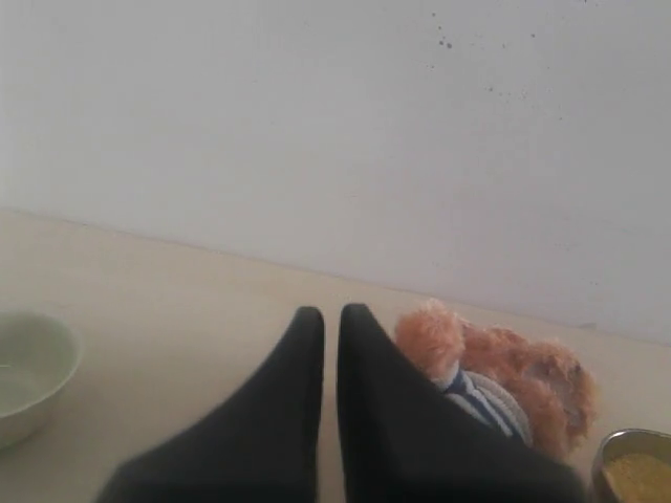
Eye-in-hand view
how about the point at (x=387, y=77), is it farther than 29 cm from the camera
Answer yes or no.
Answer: yes
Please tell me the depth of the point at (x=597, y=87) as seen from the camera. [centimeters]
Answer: Depth: 58.9 cm.
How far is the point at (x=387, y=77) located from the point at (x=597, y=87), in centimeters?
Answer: Around 23.6 cm.
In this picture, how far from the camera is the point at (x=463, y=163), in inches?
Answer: It's 25.3 in away.
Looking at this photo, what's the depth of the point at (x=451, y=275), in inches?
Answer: Roughly 27.8 in from the viewpoint.
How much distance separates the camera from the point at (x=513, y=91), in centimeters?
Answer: Looks like 60.2 cm.
